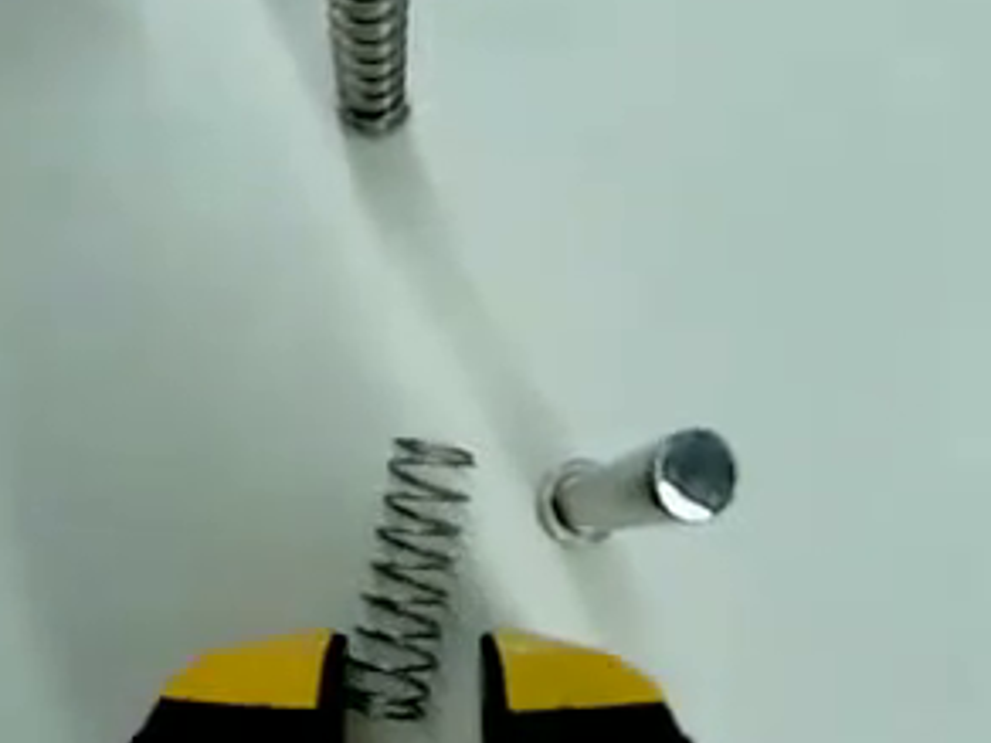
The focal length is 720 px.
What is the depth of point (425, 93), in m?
0.162
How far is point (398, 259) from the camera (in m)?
0.148
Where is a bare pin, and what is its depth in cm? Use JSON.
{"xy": [639, 490], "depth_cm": 8.2}
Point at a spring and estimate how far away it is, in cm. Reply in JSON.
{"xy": [405, 585], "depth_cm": 12.5}
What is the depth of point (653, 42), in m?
0.171
